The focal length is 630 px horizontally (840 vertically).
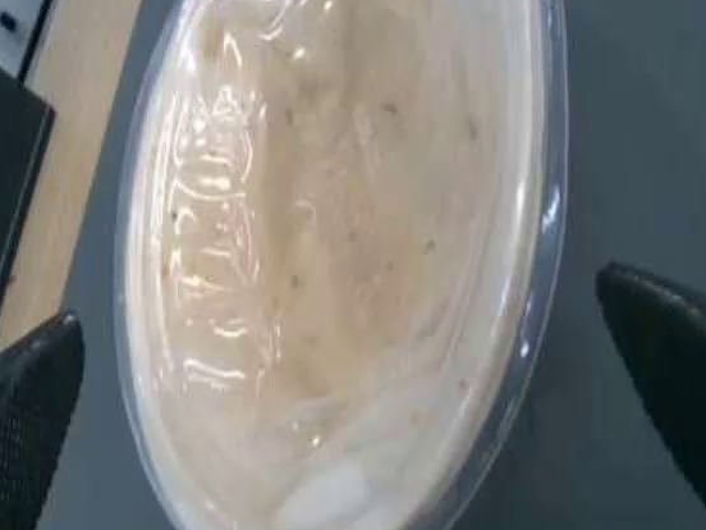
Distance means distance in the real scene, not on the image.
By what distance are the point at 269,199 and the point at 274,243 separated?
14 mm

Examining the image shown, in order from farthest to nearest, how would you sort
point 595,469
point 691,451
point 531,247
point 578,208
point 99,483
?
point 99,483
point 578,208
point 595,469
point 531,247
point 691,451

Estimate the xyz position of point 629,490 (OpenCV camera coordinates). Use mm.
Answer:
(64, 40, 154)

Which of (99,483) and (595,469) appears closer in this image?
(595,469)

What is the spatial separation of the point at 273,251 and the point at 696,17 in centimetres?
13.2

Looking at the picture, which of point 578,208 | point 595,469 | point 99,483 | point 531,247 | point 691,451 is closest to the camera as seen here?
point 691,451

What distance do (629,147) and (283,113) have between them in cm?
11.3

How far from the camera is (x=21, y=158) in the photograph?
1.641 feet

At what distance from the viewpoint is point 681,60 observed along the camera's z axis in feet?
0.58

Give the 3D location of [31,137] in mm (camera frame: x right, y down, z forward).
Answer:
(-280, -83, 509)

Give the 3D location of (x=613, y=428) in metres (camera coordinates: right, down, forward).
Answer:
(0.063, 0.030, 0.160)

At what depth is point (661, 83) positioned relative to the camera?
18.0 centimetres

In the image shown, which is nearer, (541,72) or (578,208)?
(541,72)

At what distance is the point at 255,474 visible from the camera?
155mm

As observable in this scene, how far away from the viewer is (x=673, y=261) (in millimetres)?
164

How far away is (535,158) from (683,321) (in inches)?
1.50

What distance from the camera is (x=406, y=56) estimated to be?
198 mm

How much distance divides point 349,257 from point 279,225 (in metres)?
0.03

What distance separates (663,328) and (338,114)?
133 millimetres

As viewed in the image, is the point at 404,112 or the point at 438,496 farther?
the point at 404,112

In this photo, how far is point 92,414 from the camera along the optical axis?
32.3 cm

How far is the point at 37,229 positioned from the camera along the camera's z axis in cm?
47.3

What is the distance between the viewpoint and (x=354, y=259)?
19.9 centimetres
